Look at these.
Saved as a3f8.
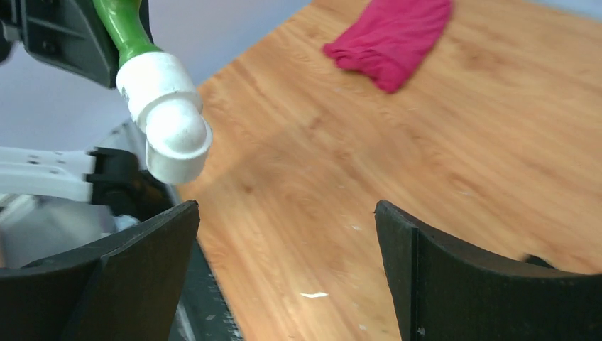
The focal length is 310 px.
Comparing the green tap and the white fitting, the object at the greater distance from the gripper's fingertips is the green tap.
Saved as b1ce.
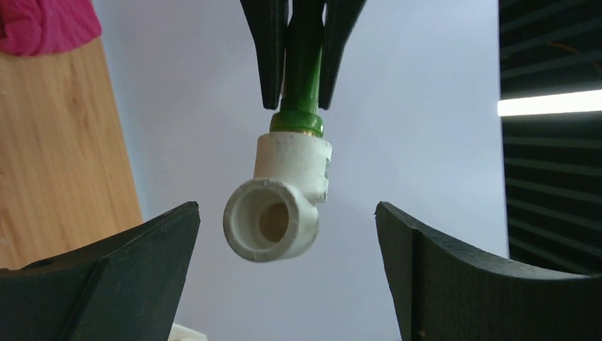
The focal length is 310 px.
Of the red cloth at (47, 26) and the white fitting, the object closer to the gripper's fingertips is the white fitting.
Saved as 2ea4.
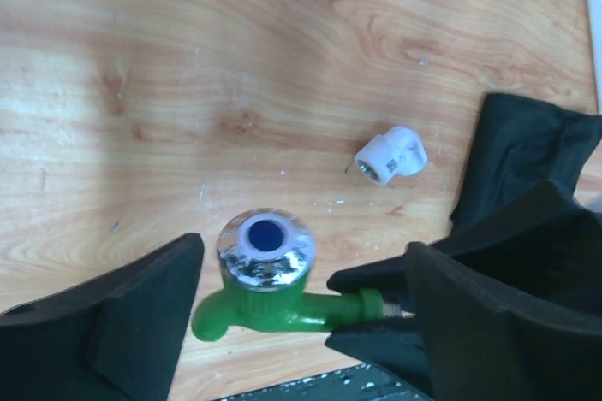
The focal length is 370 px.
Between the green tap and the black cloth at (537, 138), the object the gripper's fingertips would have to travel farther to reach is the black cloth.
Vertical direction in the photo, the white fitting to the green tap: down.
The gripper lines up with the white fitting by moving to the right.
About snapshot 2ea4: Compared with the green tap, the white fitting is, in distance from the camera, farther.
